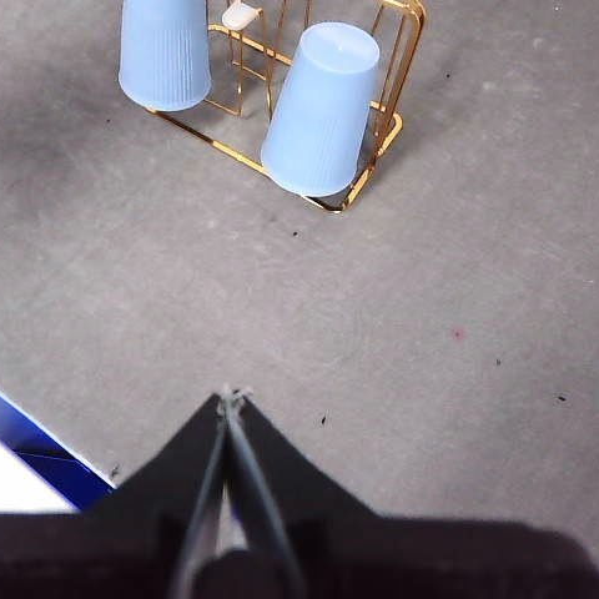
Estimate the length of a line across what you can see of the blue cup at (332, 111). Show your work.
Physical span ~ 6.4 cm
Edges: (280, 98), (366, 120)
Span in pixels = sqrt((366 - 280)**2 + (120 - 98)**2) = 89 px
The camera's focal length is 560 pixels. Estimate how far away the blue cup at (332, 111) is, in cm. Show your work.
Depth = focal length * physical span / span in pixels = 560 * 6.4 / 89 = 40.3 cm
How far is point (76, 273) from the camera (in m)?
0.48
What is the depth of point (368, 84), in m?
0.38
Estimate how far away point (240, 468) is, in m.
0.11
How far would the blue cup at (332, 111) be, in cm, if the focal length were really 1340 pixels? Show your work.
Depth = focal length * physical span / span in pixels = 1340 * 6.4 / 89 = 96.4 cm
